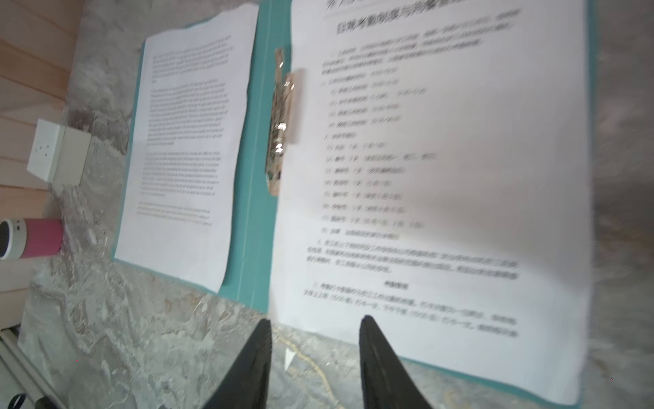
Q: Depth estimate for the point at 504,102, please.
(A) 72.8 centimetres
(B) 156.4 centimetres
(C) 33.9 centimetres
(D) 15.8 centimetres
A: D
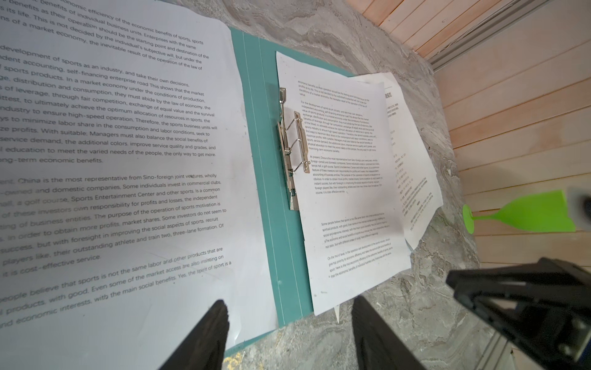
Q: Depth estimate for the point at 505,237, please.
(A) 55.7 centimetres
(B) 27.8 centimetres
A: A
